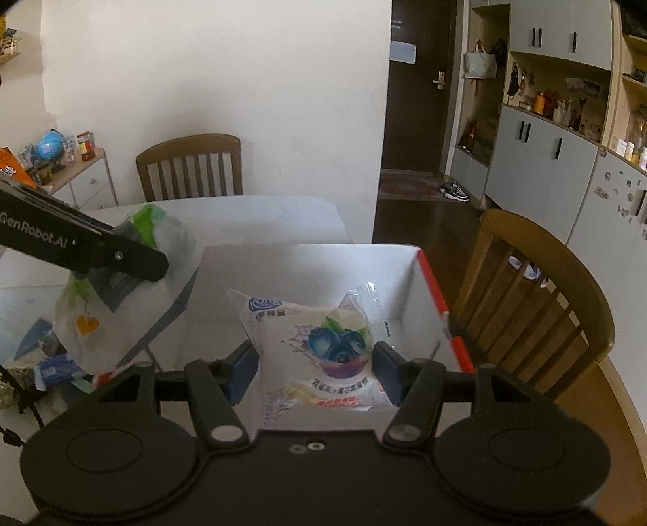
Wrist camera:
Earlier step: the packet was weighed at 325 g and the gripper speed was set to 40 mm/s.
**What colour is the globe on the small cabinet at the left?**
Blue

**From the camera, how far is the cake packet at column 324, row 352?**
13.3 centimeters

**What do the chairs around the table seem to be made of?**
Wood

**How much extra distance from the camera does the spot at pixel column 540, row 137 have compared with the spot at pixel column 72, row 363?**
112.8 centimeters

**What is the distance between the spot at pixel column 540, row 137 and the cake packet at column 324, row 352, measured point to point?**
208.8 centimeters

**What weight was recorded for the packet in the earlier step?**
325 g

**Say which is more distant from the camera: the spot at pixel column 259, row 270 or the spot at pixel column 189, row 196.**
the spot at pixel column 189, row 196

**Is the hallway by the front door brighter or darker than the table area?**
Darker

